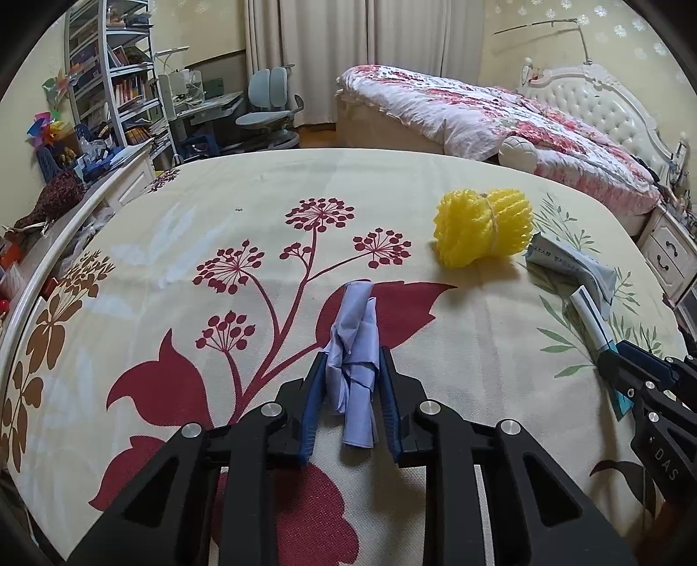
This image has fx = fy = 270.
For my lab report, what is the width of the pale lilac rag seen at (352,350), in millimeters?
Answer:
21 millimeters
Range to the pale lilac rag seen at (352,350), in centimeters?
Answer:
10.7 centimeters
